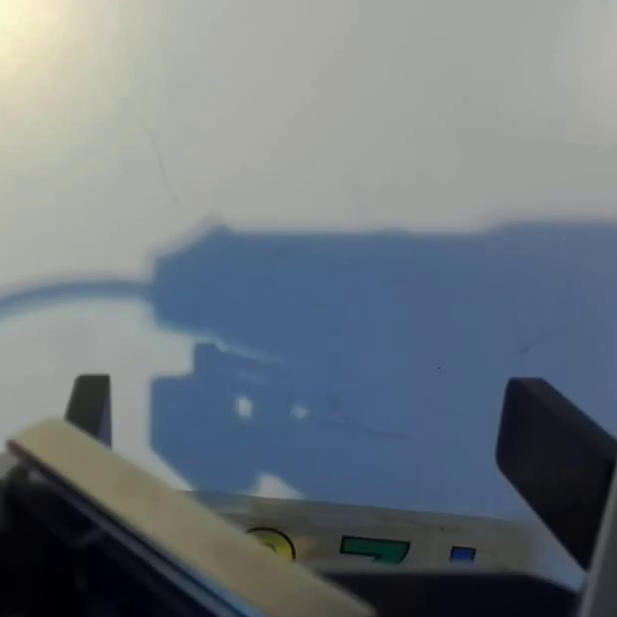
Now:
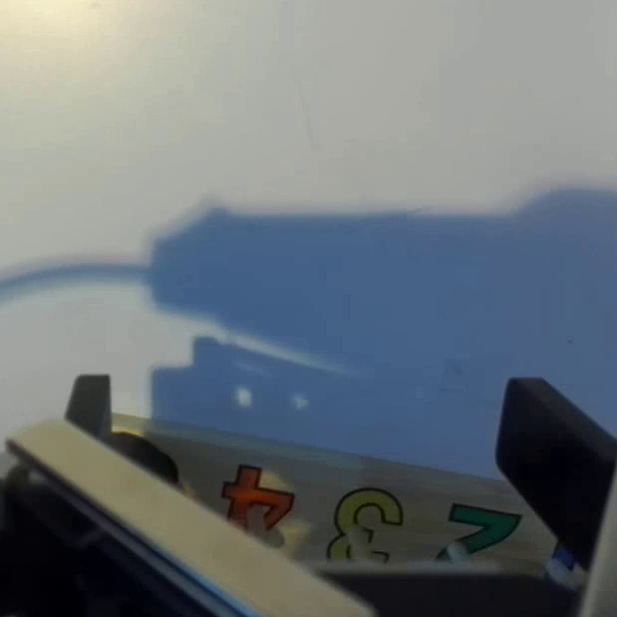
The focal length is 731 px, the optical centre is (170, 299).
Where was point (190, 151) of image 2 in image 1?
[52, 214]
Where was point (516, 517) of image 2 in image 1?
[406, 544]
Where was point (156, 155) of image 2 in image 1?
[20, 221]
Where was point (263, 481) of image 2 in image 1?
hidden
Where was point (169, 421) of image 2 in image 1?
hidden
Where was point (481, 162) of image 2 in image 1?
[330, 206]
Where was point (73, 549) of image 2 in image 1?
on the gripper
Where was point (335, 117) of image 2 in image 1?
[186, 173]
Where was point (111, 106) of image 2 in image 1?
out of view
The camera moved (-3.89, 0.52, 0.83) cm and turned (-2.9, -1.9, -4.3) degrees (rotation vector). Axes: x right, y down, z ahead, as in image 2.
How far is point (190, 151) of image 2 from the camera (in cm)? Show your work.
Same point in image 1: (52, 214)
Lens distortion: small
Without the rotation = (52, 214) rotated by (2.9, 1.9, 4.3) degrees = (84, 169)
Disparity in x = 84 - 190 = -106 px
Pixels from centre = 84 - 170 = -86 px
Depth = (focal length * move right - pixels from centre * move ahead) / disparity = (731 * (-3.89) - (-86) * 0.83) / (-106) = (-2843.59 - (-71.38)) / (-106) = -2772.21 / (-106) = 26.2 cm
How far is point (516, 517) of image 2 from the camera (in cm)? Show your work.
Same point in image 1: (406, 544)
Lens distortion: small
Without the rotation = (406, 544) rotated by (2.9, 1.9, 4.3) degrees = (411, 524)
Disparity in x = 411 - 516 = -105 px
Pixels from centre = 411 - 170 = 241 px
Depth = (focal length * move right - pixels from centre * move ahead) / disparity = (731 * (-3.89) - 241 * 0.83) / (-105) = (-2843.59 - 200.03) / (-105) = -3043.62 / (-105) = 29.0 cm
